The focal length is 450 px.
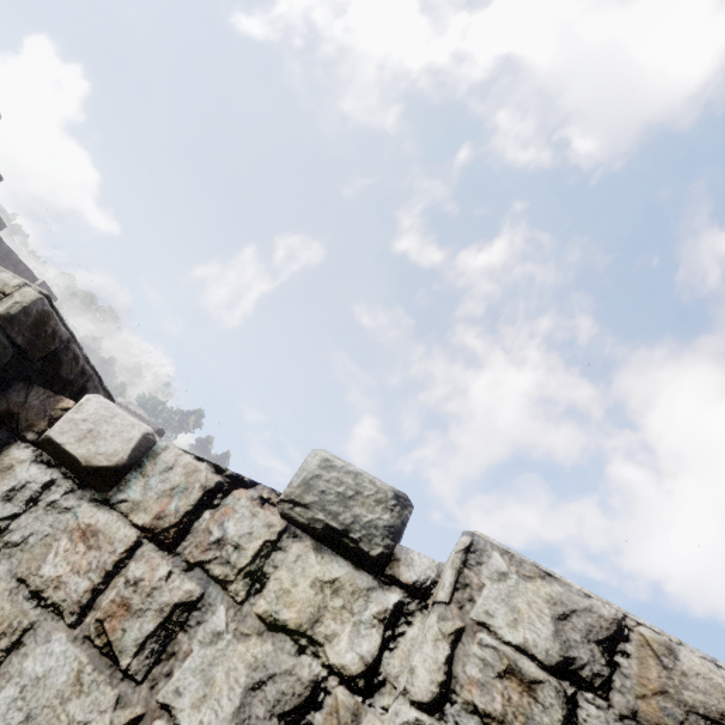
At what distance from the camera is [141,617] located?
2.05 meters

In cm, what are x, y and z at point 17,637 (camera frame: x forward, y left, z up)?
(197, 156, -124)

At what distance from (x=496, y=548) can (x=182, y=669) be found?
57.4 inches

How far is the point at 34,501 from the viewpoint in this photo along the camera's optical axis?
238cm

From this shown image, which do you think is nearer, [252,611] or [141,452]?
[252,611]

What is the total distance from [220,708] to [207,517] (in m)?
0.84

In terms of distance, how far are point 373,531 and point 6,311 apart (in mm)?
2642

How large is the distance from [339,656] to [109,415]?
6.13 ft

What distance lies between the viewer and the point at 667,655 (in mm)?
1711

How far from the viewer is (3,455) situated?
101 inches

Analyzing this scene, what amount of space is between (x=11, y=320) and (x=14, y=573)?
154 centimetres

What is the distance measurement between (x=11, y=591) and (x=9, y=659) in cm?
30

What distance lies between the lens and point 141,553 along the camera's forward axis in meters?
2.23

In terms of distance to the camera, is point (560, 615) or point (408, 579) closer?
point (560, 615)

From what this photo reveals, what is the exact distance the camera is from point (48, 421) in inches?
107

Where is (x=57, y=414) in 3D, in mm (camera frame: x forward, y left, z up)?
(2757, 1921, -332)

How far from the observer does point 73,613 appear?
2047mm

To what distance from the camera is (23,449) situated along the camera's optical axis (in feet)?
8.49

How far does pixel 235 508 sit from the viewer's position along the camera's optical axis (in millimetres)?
2408

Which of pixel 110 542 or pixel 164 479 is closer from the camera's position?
pixel 110 542

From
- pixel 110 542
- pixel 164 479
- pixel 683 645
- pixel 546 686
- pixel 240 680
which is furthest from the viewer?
pixel 164 479

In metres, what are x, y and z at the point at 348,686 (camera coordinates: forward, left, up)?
(1.92, 0.06, -1.39)

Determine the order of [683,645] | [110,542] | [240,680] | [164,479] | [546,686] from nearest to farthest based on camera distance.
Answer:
1. [546,686]
2. [683,645]
3. [240,680]
4. [110,542]
5. [164,479]
